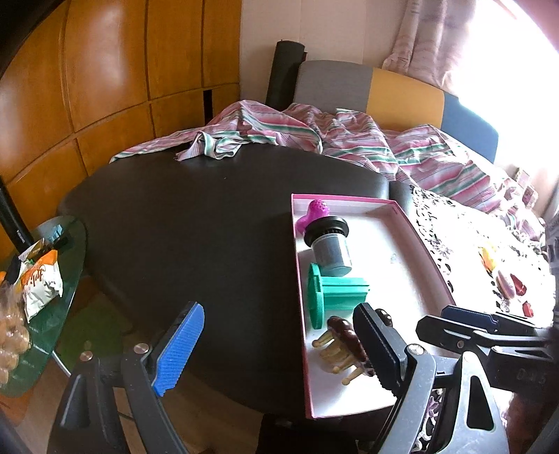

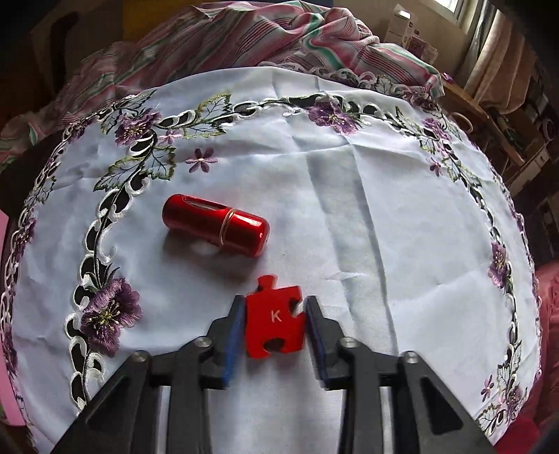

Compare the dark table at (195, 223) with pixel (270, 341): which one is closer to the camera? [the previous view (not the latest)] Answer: pixel (270, 341)
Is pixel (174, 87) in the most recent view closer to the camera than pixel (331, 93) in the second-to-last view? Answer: yes
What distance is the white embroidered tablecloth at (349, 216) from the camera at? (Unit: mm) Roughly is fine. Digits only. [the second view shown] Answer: 155
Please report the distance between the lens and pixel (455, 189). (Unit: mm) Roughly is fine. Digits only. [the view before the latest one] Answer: 523
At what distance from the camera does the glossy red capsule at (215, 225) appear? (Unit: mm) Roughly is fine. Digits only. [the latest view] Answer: 123
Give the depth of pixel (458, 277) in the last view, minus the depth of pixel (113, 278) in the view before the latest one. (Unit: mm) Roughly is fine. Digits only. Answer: -98
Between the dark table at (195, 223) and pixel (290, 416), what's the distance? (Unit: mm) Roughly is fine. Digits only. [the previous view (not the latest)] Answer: 293
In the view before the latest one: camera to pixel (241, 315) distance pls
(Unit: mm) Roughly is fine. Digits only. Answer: 219
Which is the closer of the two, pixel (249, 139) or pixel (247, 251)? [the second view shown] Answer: pixel (247, 251)
